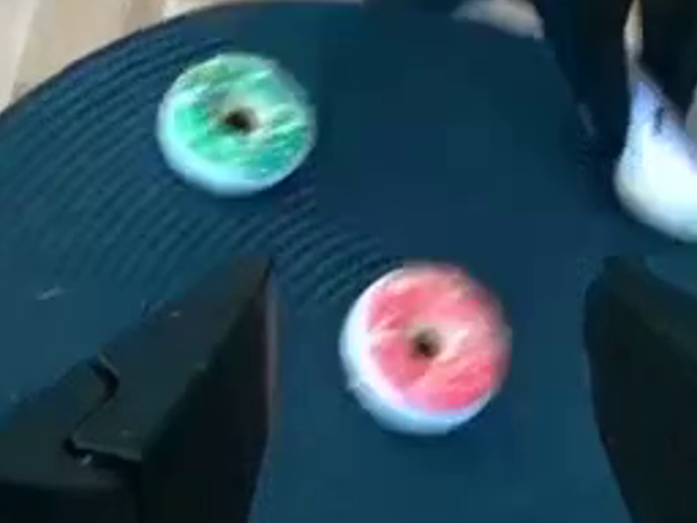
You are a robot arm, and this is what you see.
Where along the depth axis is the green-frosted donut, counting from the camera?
11.9 inches
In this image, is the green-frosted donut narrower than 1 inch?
No
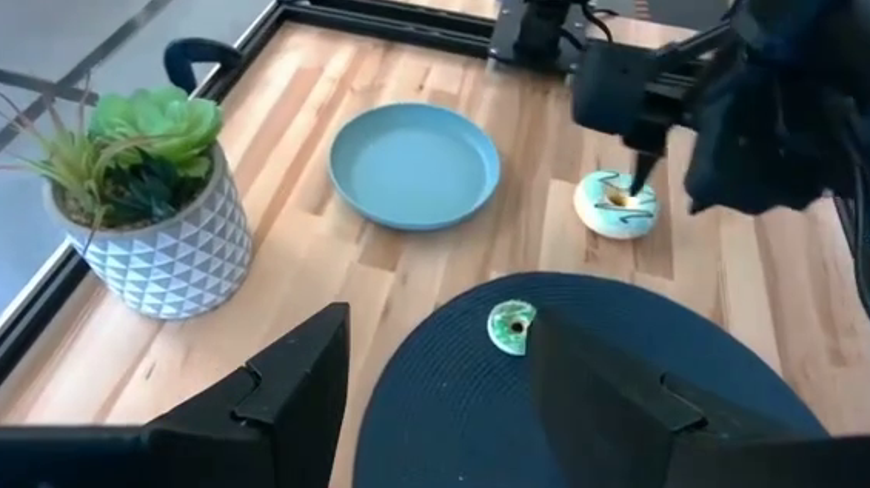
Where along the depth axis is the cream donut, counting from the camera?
19.7 inches
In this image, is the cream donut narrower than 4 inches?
Yes
